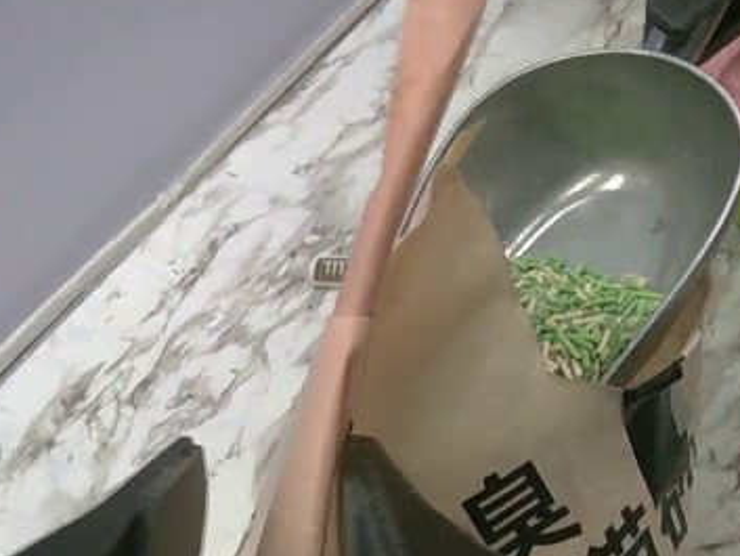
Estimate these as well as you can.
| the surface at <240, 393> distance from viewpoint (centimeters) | 49.6 |
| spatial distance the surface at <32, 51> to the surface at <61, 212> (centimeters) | 12.1 |
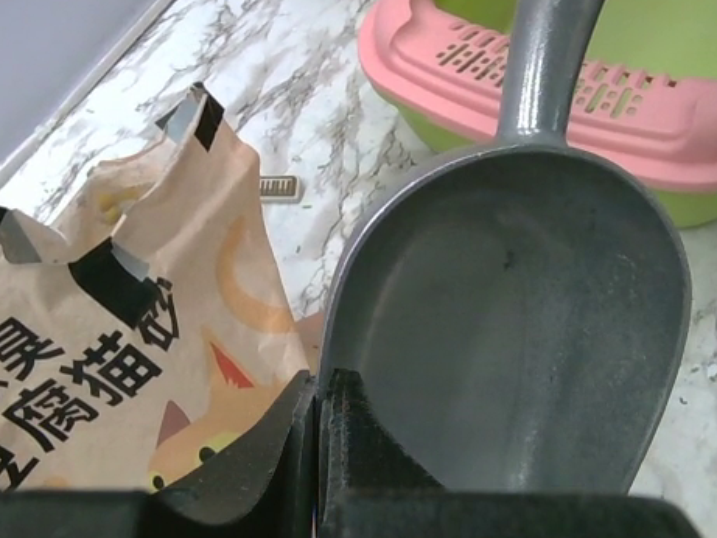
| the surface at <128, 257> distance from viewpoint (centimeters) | 22.9 |
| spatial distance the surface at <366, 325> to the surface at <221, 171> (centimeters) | 14.8 |
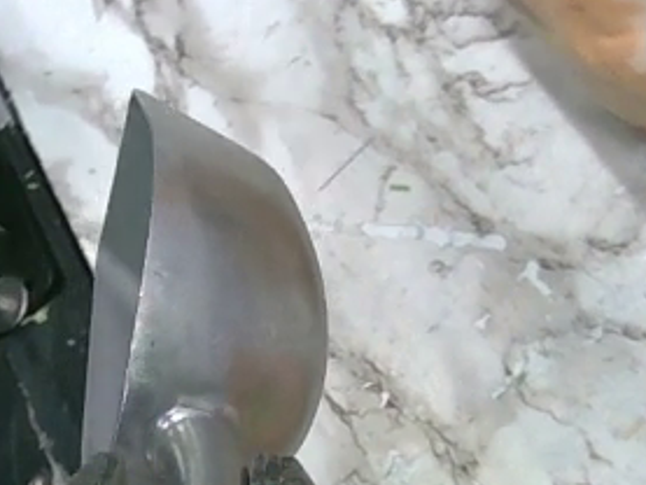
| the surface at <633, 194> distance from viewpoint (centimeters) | 35.7 |
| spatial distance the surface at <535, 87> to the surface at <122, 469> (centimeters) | 29.2 |
